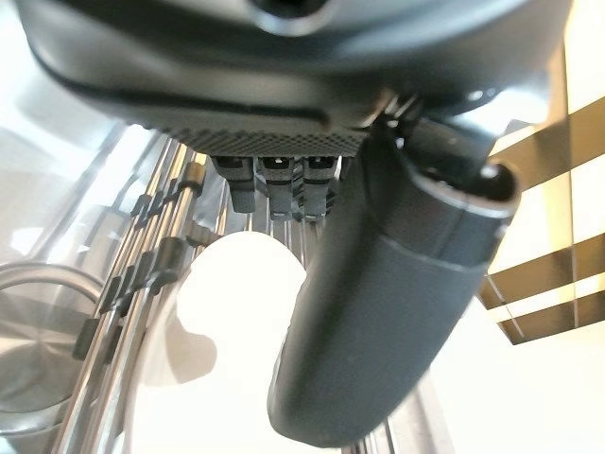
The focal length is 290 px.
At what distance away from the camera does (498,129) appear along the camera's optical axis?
53 millimetres

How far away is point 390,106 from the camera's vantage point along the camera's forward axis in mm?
53

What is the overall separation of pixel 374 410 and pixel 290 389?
0.83 inches

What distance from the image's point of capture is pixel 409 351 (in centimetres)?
6.1

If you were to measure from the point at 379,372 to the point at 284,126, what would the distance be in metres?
0.057

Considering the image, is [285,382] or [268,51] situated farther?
[285,382]

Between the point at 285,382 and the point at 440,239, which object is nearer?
the point at 440,239

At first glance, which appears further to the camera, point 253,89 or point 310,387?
point 310,387

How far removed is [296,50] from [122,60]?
0.085 feet

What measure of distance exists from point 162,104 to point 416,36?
43 millimetres

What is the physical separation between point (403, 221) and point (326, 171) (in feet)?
0.300

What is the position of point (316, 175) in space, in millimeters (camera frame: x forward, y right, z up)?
(140, 0, 32)

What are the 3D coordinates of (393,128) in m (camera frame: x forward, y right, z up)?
(0.054, 0.015, 0.021)

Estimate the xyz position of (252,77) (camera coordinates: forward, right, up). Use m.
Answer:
(0.045, -0.010, 0.026)

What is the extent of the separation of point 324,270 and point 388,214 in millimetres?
19

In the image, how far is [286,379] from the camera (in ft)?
0.234

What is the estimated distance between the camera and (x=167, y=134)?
67 millimetres

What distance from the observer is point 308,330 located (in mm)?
65

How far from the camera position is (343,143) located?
0.077m

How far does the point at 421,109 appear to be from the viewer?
5.2 centimetres

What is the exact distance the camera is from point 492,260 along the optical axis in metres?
0.057
